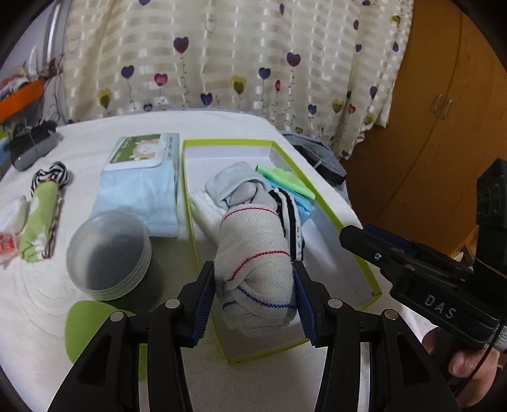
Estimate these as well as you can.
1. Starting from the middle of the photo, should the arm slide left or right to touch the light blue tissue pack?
left
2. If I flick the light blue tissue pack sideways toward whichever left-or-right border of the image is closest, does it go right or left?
left
